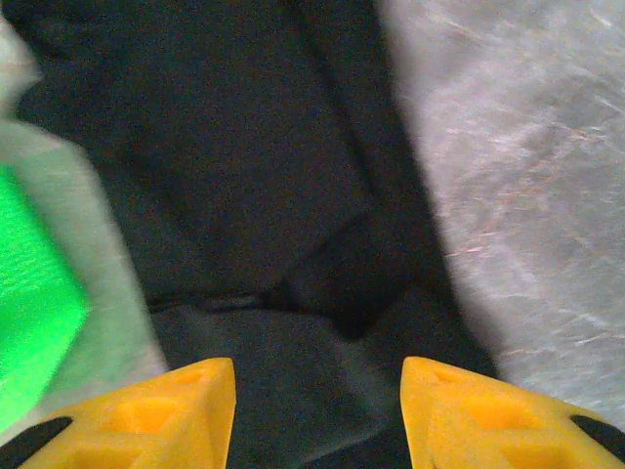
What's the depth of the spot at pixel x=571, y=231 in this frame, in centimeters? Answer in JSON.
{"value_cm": 14.2}

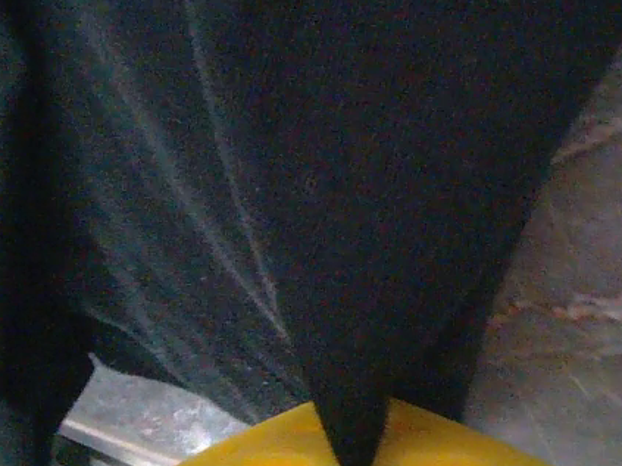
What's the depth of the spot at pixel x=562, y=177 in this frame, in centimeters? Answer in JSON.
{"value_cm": 7.2}

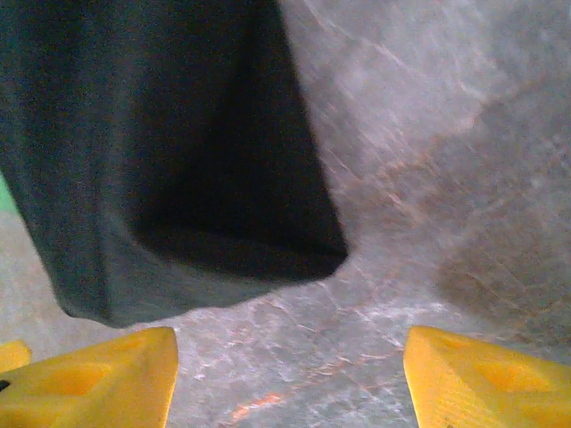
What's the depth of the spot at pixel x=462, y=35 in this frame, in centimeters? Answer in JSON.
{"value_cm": 7.7}

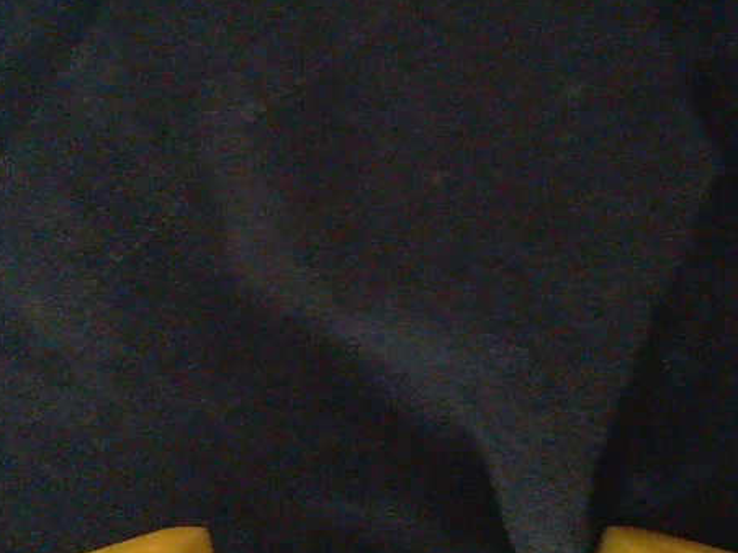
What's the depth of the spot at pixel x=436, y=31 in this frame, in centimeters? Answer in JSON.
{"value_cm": 8.1}

